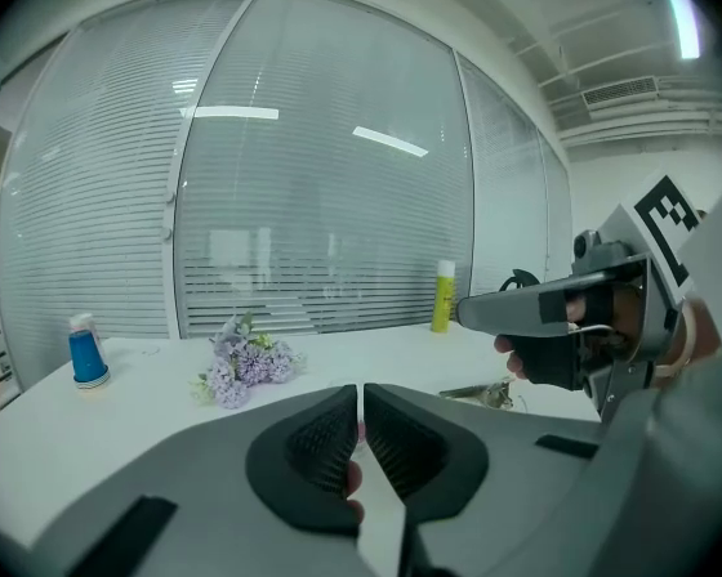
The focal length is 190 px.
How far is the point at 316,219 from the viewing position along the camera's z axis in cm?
52.7

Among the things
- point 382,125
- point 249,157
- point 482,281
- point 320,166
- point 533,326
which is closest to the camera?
point 533,326

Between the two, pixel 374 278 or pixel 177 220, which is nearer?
pixel 177 220

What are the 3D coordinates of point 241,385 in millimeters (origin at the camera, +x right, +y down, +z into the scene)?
(-176, 145, 242)

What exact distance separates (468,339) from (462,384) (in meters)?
0.269

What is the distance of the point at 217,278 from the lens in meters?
0.439

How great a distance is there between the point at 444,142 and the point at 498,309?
880 millimetres

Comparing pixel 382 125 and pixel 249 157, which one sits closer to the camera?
pixel 249 157

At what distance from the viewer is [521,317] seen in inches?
3.94

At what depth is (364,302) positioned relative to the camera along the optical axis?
0.620 meters

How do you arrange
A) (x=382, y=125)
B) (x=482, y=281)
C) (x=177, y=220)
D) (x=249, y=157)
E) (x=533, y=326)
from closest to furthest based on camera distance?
(x=533, y=326) < (x=177, y=220) < (x=249, y=157) < (x=382, y=125) < (x=482, y=281)

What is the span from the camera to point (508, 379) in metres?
0.319

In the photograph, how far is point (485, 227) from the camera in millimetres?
826

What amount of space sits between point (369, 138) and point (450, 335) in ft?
2.266

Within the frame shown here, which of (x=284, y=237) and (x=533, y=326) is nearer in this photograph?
(x=533, y=326)

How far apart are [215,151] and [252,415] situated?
629mm

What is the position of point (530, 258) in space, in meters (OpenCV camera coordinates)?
(1.155, -0.211, 1.093)

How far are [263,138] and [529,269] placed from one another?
1.584 meters

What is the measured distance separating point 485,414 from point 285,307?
1.738 feet

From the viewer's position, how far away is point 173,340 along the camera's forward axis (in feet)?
1.261

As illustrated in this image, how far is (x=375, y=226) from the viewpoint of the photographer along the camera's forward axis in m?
0.603

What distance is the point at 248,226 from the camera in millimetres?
456

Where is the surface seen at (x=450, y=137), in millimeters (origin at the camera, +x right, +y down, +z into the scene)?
(393, -659, 689)
